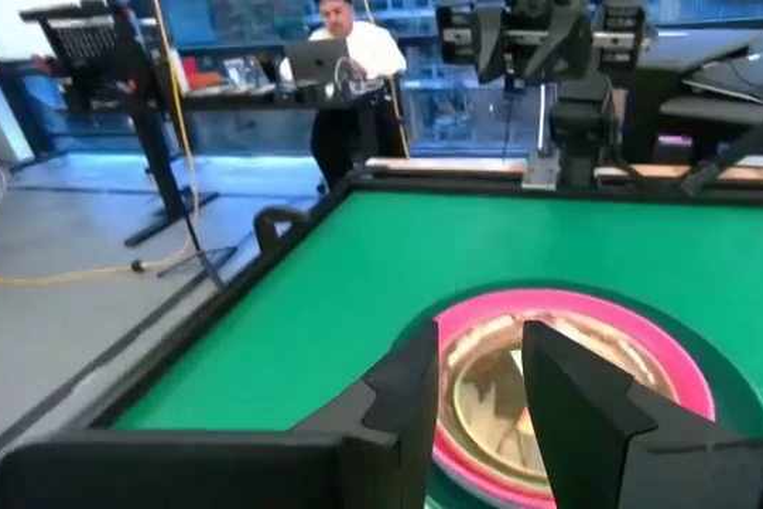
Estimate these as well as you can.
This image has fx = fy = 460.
1. Which direction along each gripper axis, and how far, to get the fingertips on the pink plate at (x=687, y=369) in cm?
15.7 cm to the right, then 11.7 cm down, then 16.4 cm forward
